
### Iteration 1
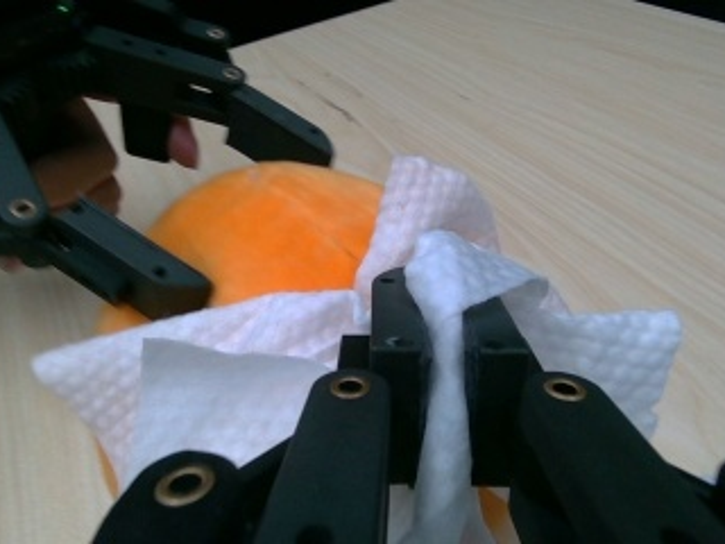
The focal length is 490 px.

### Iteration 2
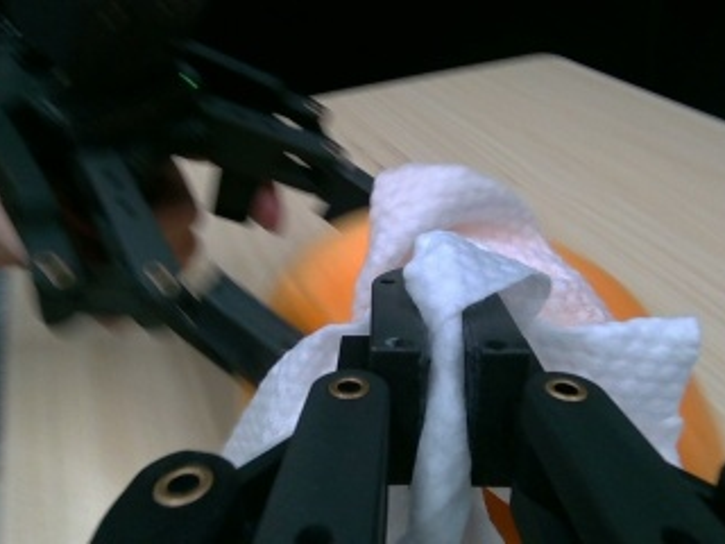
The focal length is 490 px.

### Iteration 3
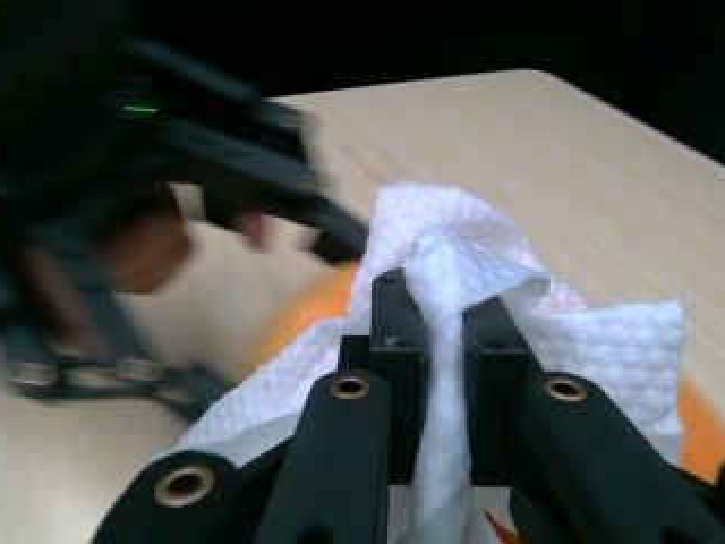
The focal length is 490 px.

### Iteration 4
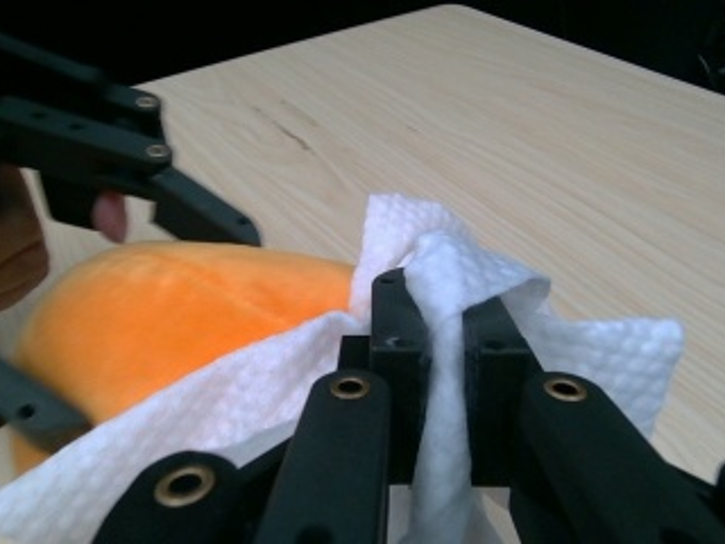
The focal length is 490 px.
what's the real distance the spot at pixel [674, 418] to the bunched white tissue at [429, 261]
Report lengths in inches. About 6.8 in.
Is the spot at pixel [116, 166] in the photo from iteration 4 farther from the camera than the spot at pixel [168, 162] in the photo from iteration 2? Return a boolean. False
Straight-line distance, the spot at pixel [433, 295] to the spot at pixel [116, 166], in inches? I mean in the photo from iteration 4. About 4.5 in.
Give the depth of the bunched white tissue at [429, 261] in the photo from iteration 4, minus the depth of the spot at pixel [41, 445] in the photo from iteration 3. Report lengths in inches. -4.5 in.
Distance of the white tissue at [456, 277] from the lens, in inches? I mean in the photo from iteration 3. About 3.6 in.
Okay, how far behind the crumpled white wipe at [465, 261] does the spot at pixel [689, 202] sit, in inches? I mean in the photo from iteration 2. About 10.2 in.
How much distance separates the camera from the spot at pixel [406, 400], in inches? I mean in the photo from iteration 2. About 3.0 in.
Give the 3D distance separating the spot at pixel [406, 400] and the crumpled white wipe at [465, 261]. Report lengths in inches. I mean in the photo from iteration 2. About 1.2 in.
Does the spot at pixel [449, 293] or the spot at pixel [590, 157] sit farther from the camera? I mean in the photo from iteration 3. The spot at pixel [590, 157].
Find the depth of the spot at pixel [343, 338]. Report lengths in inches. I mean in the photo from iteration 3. About 3.5 in.
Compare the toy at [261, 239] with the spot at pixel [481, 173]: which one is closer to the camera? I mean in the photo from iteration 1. The toy at [261, 239].
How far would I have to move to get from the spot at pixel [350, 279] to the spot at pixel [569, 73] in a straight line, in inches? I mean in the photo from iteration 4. About 17.2 in.
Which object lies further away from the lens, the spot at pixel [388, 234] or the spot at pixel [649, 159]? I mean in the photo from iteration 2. The spot at pixel [649, 159].
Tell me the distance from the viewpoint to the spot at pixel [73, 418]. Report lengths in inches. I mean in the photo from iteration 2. About 8.8 in.
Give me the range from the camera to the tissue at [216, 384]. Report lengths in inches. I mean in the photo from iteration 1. About 3.6 in.
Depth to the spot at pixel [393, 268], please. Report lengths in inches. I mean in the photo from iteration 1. About 4.1 in.
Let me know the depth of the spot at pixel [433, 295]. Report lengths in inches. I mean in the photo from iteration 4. About 3.6 in.
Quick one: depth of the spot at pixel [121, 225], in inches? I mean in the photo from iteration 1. About 4.1 in.
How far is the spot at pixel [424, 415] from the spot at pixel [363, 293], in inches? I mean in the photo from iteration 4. About 1.5 in.
